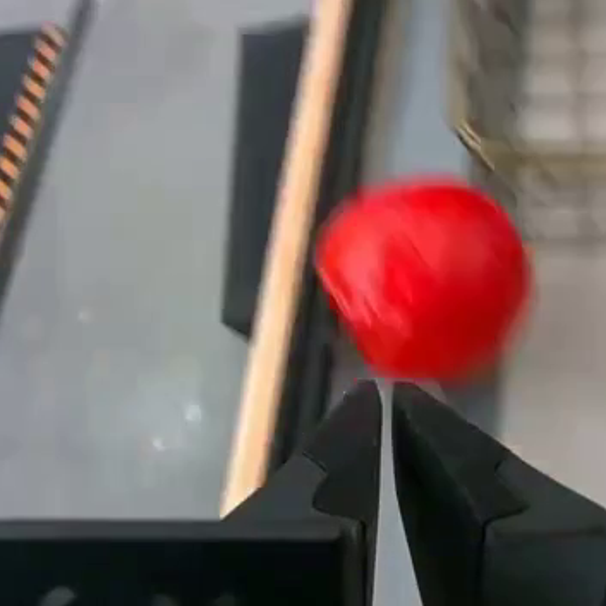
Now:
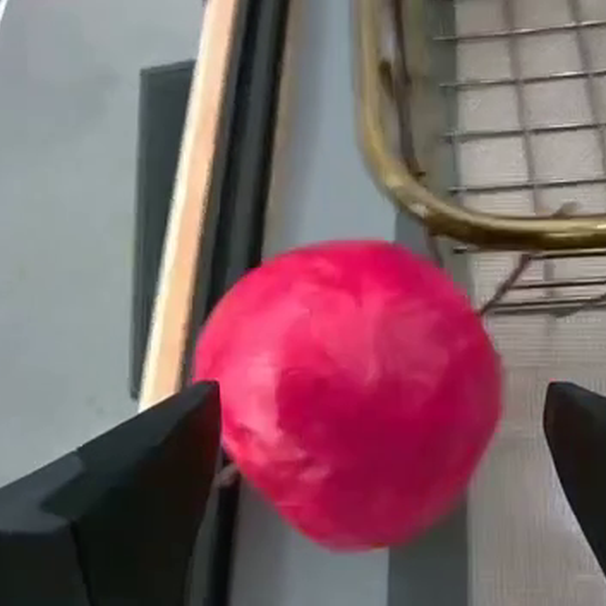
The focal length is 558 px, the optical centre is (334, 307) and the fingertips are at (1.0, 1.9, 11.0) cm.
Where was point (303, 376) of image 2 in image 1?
[398, 272]
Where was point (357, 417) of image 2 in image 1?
[429, 292]
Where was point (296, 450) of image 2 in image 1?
[389, 314]
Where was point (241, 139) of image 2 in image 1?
[346, 108]
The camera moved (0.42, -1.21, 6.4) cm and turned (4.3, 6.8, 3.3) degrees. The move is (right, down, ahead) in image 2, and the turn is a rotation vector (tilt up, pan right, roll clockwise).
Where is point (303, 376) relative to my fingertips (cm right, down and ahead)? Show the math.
Match in image 1: (398, 272)
Lens distortion: small
Corrected for the turn = (398, 272) rotated by (-4.3, -6.8, -3.3) degrees = (331, 312)
Disparity in y = 312 - 376 = -64 px
Pixels from centre = 312 - 307 = 5 px
Depth = (focal length * move down - pixels from centre * move ahead) / disparity = (558 * (-1.21) - 5 * 6.4) / (-64) = (-675.18 - 32) / (-64) = -707.18 / (-64) = 11.0 cm
Right of the camera = (x - centre x) * depth / focal length = (303 - 334) * 11.0 / 558 = -0.6 cm
Down from the camera = (y - centre y) * depth / focal length = (376 - 307) * 11.0 / 558 = 1.4 cm
Offset = (right, down, depth) - fingertips = (-0.6, 1.4, 11.0) - (1.0, 1.9, 11.0) = (-1.6, -0.5, 0.0) cm
Would the fingertips close on that exact spot? yes
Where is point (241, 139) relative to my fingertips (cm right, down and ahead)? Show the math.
Match in image 1: (346, 108)
Lens distortion: small
Corrected for the turn = (346, 108) rotated by (-4.3, -6.8, -3.3) degrees = (270, 155)
Disparity in x = 270 - 241 = 29 px
Pixels from centre = 270 - 334 = -64 px
Depth = (focal length * move right - pixels from centre * move ahead) / disparity = (558 * 0.42 - (-64) * 6.4) / 29 = (234.36 - (-409.6)) / 29 = 643.96 / 29 = 22.2 cm
Right of the camera = (x - centre x) * depth / focal length = (241 - 334) * 22.2 / 558 = -3.7 cm
Down from the camera = (y - centre y) * depth / focal length = (139 - 307) * 22.2 / 558 = -6.7 cm
Offset = (right, down, depth) - fingertips = (-3.7, -6.7, 22.2) - (1.0, 1.9, 11.0) = (-4.7, -8.6, 11.2) cm
Would the fingertips close on that exact spot? no
